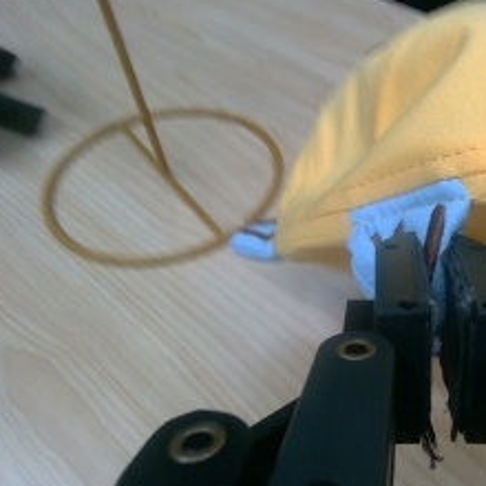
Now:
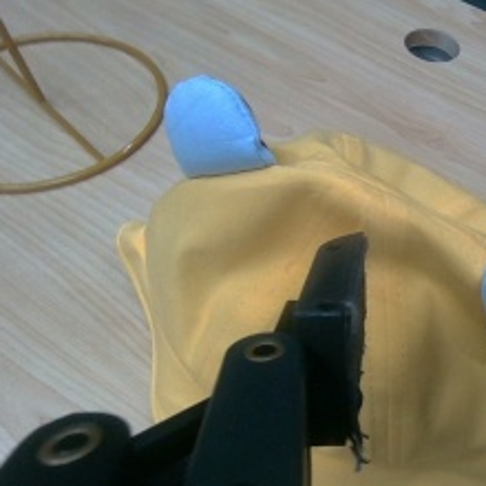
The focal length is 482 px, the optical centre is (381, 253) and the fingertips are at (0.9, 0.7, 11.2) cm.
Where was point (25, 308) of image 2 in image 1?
[142, 390]
